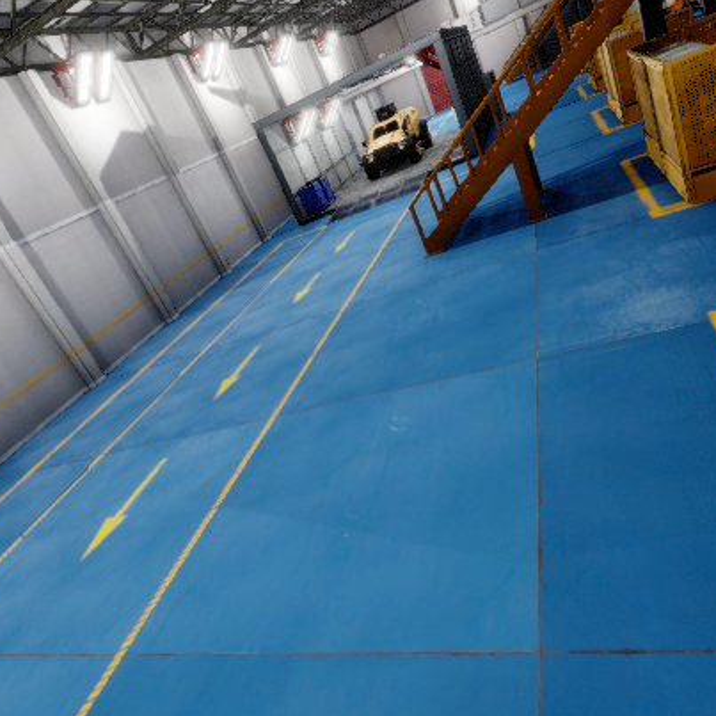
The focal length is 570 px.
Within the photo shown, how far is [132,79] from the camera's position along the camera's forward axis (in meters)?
19.6

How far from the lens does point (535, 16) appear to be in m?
42.0

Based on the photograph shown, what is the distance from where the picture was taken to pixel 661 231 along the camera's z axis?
9.03 metres

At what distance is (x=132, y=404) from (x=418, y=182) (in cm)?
1381

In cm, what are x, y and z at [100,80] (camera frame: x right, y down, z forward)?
(-799, -859, 1728)

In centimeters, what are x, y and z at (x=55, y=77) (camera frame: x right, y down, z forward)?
(-898, -834, 1651)

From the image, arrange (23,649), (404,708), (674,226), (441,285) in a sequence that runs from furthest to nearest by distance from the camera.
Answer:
1. (441,285)
2. (674,226)
3. (23,649)
4. (404,708)

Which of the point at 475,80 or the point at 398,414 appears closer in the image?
the point at 398,414

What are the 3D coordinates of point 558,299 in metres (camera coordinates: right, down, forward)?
(2.94, -0.87, 8.44)

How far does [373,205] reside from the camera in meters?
21.4

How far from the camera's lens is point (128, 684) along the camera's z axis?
5.19 metres

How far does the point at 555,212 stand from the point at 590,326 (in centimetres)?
541

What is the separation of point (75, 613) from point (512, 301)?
732cm

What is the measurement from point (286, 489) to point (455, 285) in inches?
215

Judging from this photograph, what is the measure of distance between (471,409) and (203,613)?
368cm

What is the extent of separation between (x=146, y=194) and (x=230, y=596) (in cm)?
1647

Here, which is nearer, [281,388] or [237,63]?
[281,388]

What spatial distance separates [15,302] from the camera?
13.7m

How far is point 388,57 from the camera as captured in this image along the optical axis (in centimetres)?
2041

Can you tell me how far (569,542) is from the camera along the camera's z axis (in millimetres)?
4626

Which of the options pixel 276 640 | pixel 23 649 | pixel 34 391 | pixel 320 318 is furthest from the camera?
pixel 34 391

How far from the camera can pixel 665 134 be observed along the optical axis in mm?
10127

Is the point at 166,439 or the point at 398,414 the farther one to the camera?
the point at 166,439
